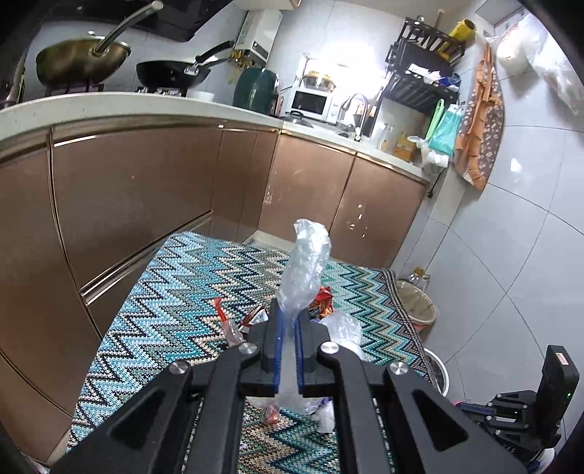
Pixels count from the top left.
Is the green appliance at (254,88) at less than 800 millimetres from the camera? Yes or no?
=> No.
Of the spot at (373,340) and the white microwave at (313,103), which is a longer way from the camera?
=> white microwave at (313,103)
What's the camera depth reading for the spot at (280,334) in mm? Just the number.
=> 90
